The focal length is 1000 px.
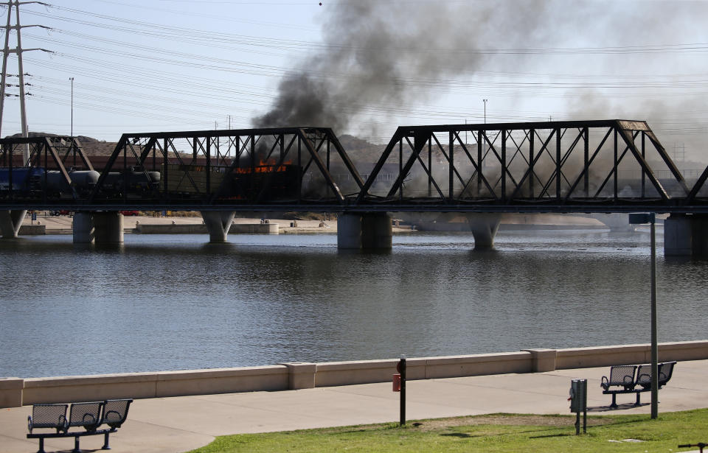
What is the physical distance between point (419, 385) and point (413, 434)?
7087 mm

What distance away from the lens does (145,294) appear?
247 feet

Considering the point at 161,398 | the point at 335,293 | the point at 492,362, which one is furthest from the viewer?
the point at 335,293

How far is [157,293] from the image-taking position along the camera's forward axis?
75750mm

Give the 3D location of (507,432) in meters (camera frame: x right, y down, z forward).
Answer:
(3.40, 4.54, 22.03)

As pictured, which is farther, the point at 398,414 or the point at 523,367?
the point at 523,367

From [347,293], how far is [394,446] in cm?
5577

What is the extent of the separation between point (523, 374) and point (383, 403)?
22.4ft

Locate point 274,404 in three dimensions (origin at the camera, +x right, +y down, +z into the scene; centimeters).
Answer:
(-205, 460, 2581)

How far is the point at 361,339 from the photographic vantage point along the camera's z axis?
49125mm

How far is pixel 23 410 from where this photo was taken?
78.0 ft

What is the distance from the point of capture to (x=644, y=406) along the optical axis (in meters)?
26.2

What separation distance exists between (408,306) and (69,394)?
42708 millimetres

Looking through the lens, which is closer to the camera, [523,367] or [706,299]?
[523,367]

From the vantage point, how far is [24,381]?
79.8ft

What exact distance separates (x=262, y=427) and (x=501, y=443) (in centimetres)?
562

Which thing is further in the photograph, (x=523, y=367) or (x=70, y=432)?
(x=523, y=367)

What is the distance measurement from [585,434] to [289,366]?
9.29 meters

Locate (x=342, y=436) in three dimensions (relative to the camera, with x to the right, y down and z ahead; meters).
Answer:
(-0.25, 4.53, 21.52)

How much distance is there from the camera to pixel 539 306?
6656 cm

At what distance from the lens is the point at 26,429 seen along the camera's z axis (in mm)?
21797

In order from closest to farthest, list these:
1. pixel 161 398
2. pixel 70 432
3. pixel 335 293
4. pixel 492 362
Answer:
pixel 70 432 < pixel 161 398 < pixel 492 362 < pixel 335 293

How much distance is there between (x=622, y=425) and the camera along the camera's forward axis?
907 inches
